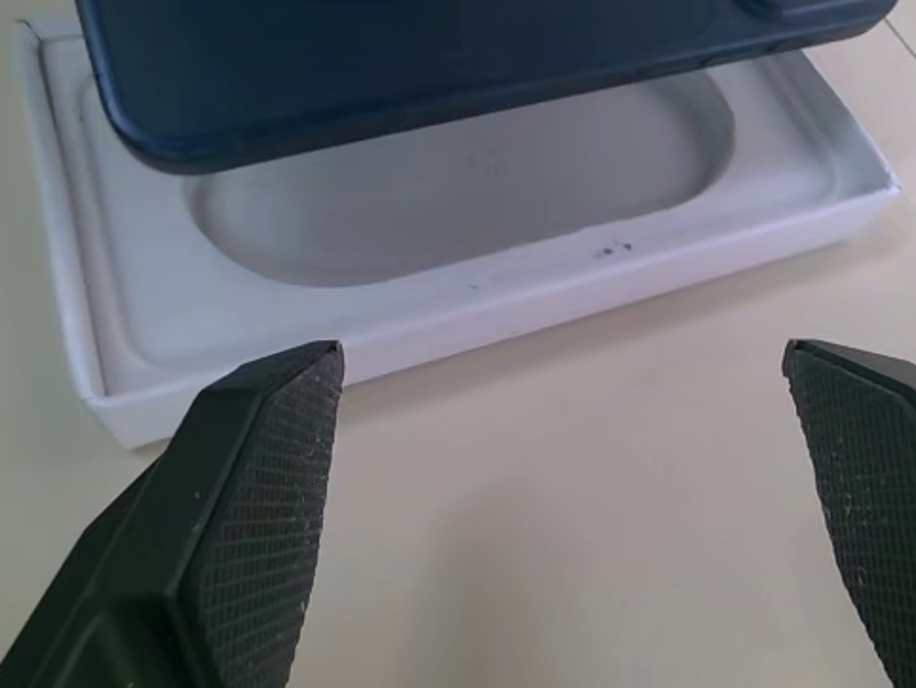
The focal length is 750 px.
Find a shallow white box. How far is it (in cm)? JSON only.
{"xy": [439, 240], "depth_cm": 17.3}
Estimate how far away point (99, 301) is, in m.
0.15
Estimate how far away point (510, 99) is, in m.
0.13
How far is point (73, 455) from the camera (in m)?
0.14
